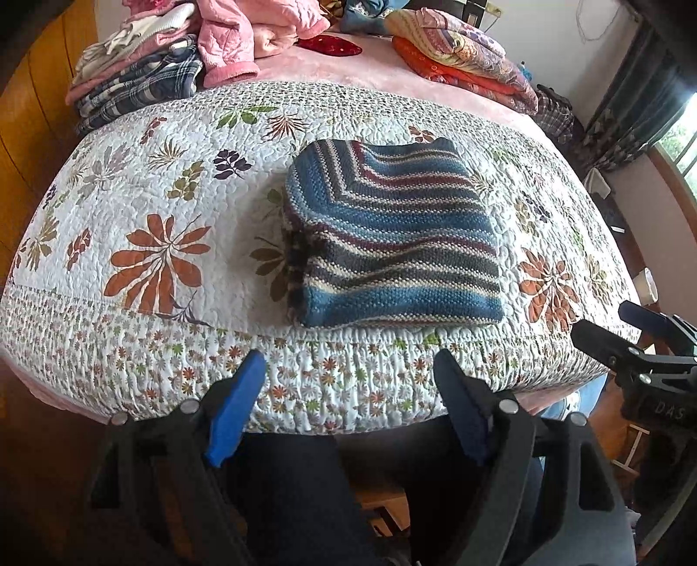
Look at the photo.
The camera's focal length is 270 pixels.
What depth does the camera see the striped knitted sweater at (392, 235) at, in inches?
Around 11.2 in.
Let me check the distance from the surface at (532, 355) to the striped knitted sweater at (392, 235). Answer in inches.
Around 10.0 in.
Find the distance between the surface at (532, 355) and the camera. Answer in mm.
Around 296 mm.
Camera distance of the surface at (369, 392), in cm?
Around 26.3 cm.
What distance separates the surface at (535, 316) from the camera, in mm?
Around 329 mm.
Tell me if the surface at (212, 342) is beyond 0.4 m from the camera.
No.
